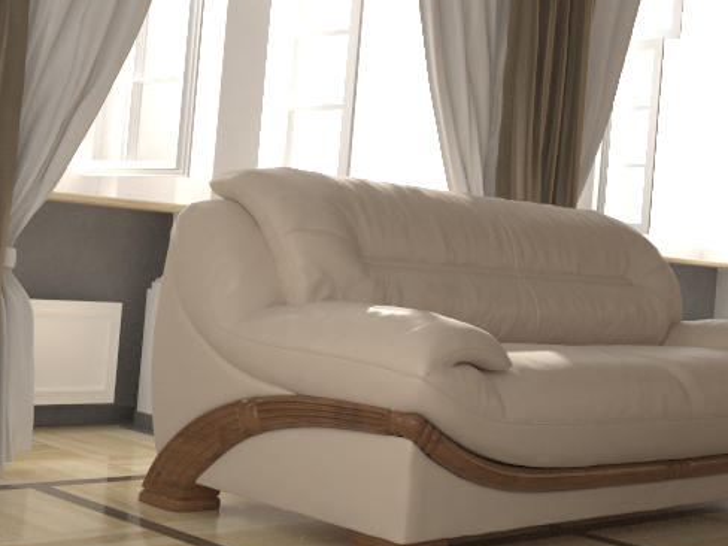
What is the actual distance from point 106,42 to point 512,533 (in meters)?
1.79

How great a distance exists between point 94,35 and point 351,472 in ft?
5.13

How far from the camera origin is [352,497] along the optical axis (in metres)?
2.90

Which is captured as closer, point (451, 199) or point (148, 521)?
point (148, 521)

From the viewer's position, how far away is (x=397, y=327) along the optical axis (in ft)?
9.47

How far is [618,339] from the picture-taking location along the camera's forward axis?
4192mm

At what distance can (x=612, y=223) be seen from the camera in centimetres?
447

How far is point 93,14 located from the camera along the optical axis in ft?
12.2

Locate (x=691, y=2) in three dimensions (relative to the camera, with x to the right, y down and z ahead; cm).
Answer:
(186, -154, 751)

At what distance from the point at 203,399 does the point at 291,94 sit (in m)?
1.92

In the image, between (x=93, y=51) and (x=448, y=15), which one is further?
(x=448, y=15)

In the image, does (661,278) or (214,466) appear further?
(661,278)

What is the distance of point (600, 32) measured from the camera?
18.0 feet

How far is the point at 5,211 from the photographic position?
138 inches

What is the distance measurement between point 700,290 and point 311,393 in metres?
5.00

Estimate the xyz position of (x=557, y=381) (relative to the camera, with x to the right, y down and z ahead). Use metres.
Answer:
(0.45, 0.25, 3.11)

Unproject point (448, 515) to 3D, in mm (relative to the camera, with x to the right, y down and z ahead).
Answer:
(182, 525, 2890)

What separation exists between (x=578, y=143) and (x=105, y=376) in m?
2.05

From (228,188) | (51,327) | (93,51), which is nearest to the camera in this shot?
(228,188)

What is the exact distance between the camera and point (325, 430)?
2.98 metres

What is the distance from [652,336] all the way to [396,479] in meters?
1.76

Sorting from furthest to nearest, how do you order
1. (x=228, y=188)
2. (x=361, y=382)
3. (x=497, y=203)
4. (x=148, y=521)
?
(x=497, y=203), (x=228, y=188), (x=148, y=521), (x=361, y=382)

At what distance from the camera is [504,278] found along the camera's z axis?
152 inches
